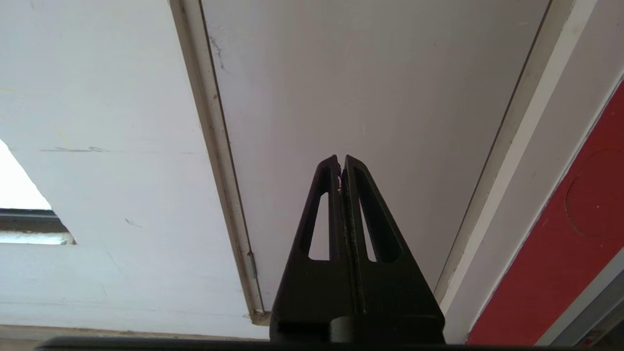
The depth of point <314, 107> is 567 mm.
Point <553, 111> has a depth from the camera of 504 mm.
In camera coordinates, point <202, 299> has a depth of 948 mm.
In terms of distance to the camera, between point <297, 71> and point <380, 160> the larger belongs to point <380, 160>.
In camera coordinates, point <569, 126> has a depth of 516 mm.
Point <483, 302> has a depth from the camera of 836 mm.
